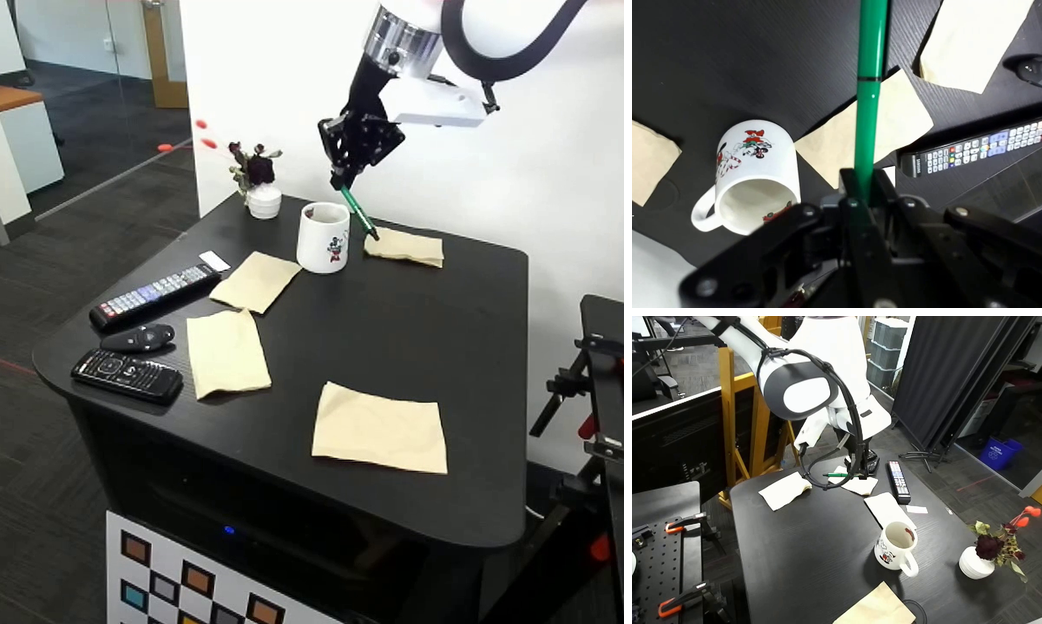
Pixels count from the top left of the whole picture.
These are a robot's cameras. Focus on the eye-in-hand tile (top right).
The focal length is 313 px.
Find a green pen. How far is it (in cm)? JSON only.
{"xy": [868, 96], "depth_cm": 14.2}
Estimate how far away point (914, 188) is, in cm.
50.4
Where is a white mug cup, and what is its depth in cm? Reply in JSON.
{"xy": [759, 164], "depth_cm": 31.5}
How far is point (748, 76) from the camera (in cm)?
34.8
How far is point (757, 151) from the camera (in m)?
0.33
